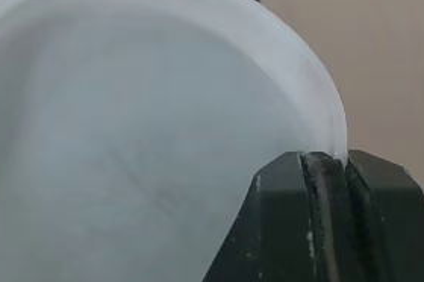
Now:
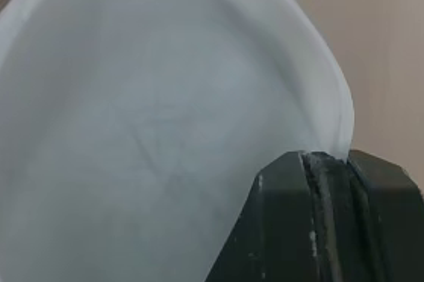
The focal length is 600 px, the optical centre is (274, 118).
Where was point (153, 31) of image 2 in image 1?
[142, 78]
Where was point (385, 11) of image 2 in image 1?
[412, 46]
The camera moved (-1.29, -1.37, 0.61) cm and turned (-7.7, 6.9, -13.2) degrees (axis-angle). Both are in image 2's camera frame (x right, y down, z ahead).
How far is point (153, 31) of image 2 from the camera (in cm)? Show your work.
In image 1: (142, 78)
Lens distortion: small
Without the rotation = (142, 78) rotated by (7.7, -6.9, 13.2) degrees = (84, -46)
Shift in y = -46 - 31 = -77 px
Pixels from centre = -46 - 118 = -164 px
Depth = (focal length * move down - pixels from centre * move ahead) / shift = (600 * (-1.37) - (-164) * 0.61) / (-77) = (-822 - (-100.04)) / (-77) = -721.96 / (-77) = 9.4 cm
